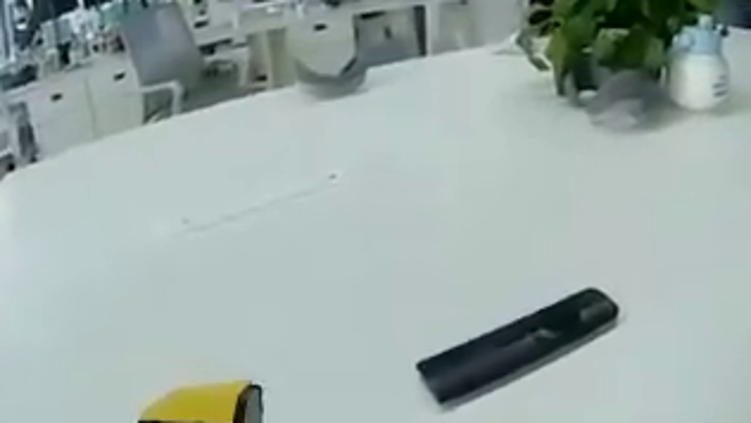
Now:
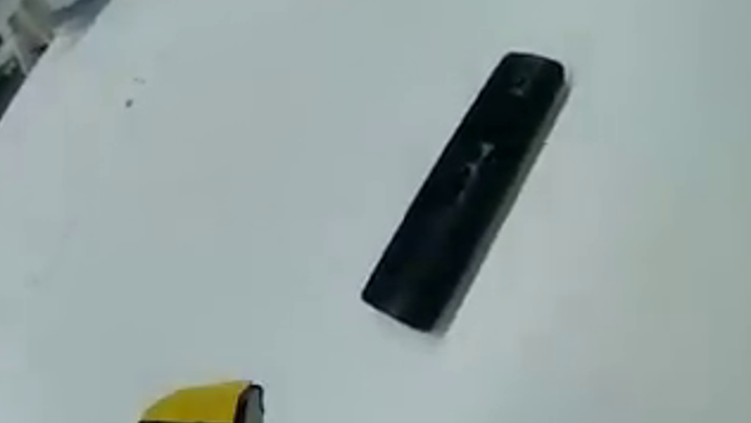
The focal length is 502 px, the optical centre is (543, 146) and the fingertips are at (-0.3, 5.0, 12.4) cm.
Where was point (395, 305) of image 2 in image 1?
[432, 381]
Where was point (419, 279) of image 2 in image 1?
[455, 376]
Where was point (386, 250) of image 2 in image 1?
[448, 350]
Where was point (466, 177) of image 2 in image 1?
[520, 340]
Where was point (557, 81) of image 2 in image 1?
[610, 318]
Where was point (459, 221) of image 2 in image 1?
[500, 359]
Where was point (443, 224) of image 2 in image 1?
[489, 356]
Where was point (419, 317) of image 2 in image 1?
[442, 394]
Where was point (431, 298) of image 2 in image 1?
[455, 389]
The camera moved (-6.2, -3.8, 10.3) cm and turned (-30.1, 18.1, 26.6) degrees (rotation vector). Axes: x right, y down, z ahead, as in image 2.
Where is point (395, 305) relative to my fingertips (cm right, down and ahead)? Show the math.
In image 1: (432, 381)
Lens distortion: too large to triangulate
Depth ≈ 20.4 cm
Right of the camera ≈ -6.4 cm
Down from the camera ≈ 6.9 cm
Offset = (right, down, depth) − fingertips = (-6.4, 6.9, 20.4) − (-0.3, 5.0, 12.4) = (-6.1, 1.9, 8.0) cm
Between the fingers? no
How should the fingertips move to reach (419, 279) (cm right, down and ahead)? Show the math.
In image 1: (455, 376)
Lens distortion: too large to triangulate
Depth ≈ 20.9 cm
Right of the camera ≈ -5.4 cm
Down from the camera ≈ 5.8 cm
Offset = (right, down, depth) − fingertips = (-5.4, 5.8, 20.9) − (-0.3, 5.0, 12.4) = (-5.1, 0.8, 8.5) cm
Between the fingers? no
